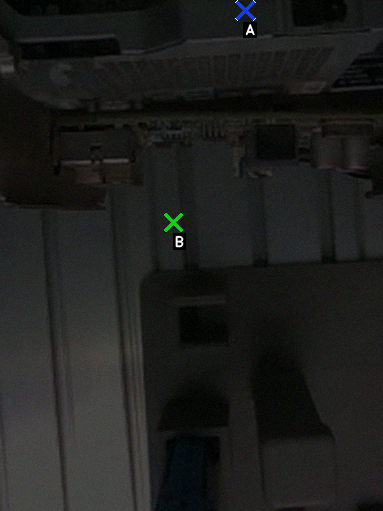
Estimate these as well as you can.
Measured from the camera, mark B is 43.8 centimeters away.
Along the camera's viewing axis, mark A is 26.3 centimeters out.
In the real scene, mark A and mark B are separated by 19.0 centimeters, point to point.
